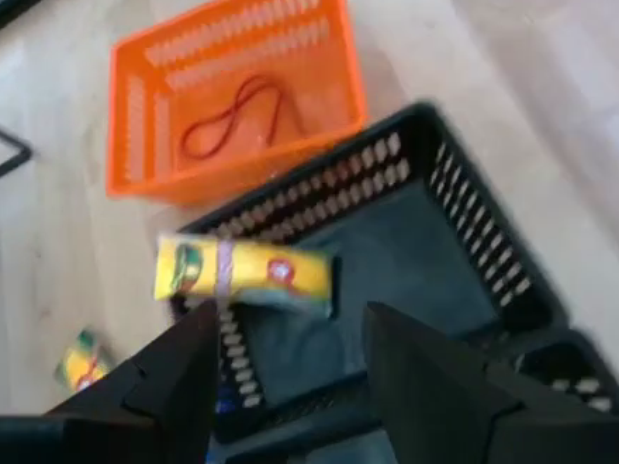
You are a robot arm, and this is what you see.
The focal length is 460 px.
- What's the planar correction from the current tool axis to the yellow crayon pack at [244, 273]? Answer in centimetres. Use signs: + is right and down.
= [-1.2, 3.7]
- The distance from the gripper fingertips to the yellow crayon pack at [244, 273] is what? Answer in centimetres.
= 11.3
